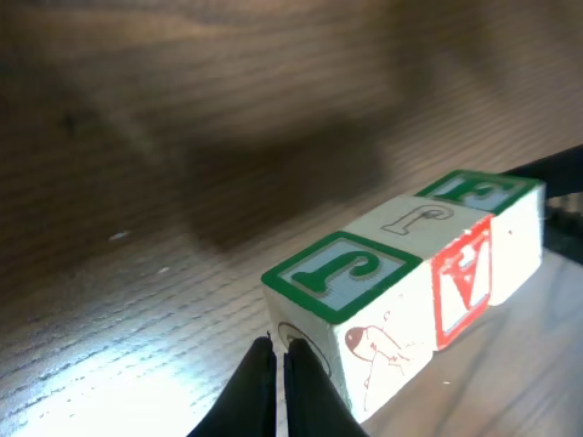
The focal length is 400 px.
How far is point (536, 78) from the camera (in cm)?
24.0
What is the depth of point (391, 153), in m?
0.179
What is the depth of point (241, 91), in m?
0.139
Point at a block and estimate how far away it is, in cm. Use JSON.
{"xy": [507, 196], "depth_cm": 11.5}
